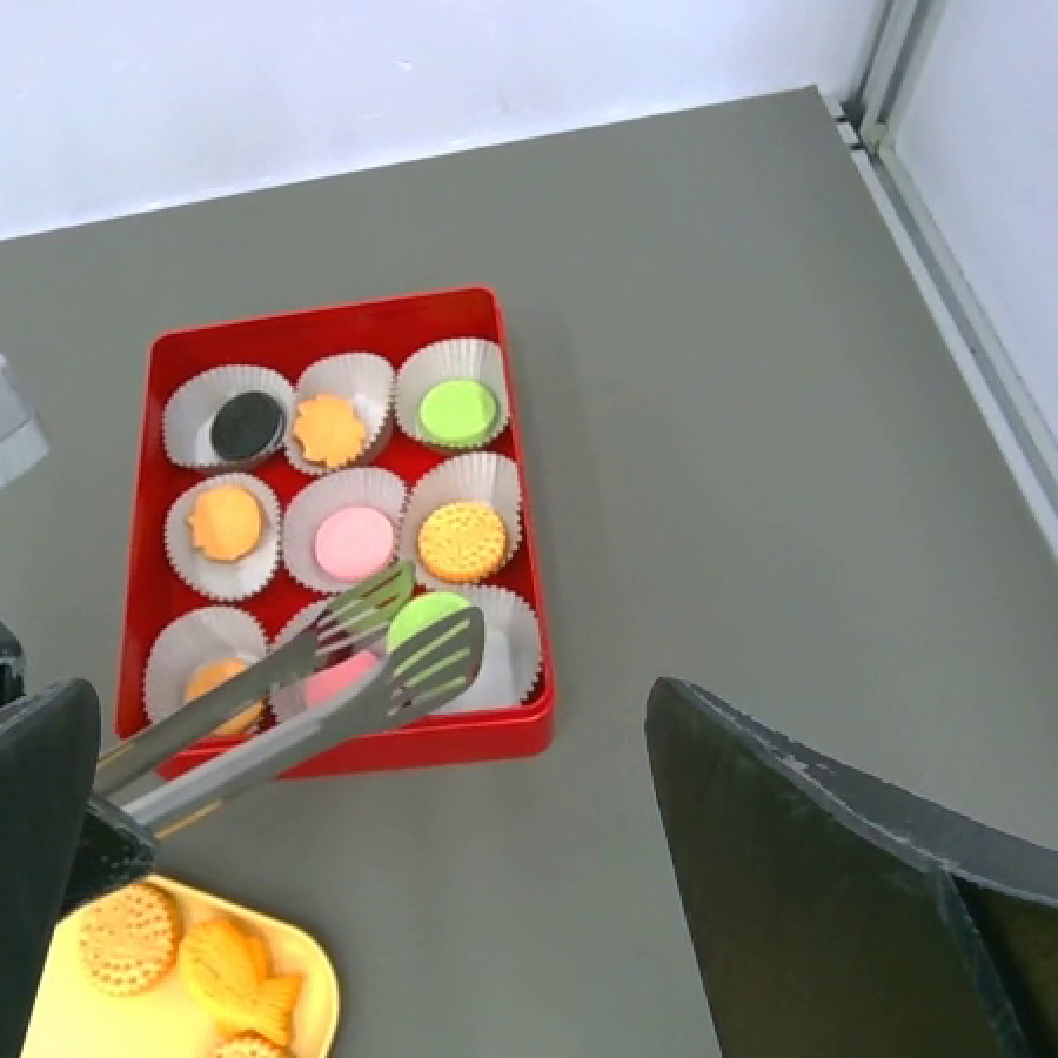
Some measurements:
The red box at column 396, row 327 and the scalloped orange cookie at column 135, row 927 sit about 34.7 cm from each other.
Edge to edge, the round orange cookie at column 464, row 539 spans 4.7 cm.
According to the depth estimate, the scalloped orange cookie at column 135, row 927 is 42.2 cm from the camera.
